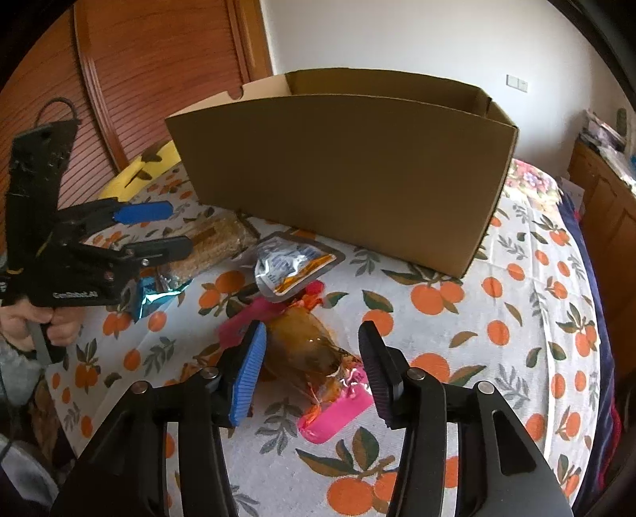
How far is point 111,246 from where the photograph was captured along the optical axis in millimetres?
261

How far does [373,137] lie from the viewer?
0.123m

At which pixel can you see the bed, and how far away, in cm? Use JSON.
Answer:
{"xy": [517, 318], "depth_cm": 13.5}

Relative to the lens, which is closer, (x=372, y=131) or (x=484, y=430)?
(x=484, y=430)

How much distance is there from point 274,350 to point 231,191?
175 mm

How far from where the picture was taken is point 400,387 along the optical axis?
0.229ft

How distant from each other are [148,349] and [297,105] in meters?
0.208

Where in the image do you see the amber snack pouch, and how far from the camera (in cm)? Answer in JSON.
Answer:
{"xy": [306, 350], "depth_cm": 11.6}

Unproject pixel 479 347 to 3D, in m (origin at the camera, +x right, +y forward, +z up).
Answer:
(0.113, 0.129, -0.056)

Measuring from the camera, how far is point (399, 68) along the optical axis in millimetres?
1261

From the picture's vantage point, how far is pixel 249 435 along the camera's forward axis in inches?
4.47

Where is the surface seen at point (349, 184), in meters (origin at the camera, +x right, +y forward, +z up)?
(0.025, 0.158, 0.053)

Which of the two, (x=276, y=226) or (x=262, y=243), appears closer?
(x=262, y=243)

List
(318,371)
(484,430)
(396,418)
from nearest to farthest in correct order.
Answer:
1. (484,430)
2. (396,418)
3. (318,371)

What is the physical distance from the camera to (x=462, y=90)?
0.692ft

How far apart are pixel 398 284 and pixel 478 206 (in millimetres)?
81

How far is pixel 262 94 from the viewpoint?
29.4 centimetres

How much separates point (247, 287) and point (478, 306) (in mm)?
179

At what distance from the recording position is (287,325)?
0.415ft
